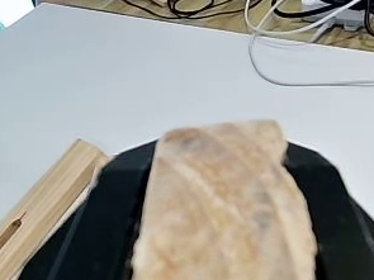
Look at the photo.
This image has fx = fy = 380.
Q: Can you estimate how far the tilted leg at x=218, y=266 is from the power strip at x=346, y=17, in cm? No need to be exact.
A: 40 centimeters
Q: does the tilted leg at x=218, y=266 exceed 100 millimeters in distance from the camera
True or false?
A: false
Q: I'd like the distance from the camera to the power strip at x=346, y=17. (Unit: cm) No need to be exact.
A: 39 centimeters
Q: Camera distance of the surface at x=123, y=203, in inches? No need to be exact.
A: 3 inches
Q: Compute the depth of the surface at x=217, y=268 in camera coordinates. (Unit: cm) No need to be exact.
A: 6 centimeters
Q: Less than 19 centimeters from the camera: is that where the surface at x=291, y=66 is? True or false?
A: false
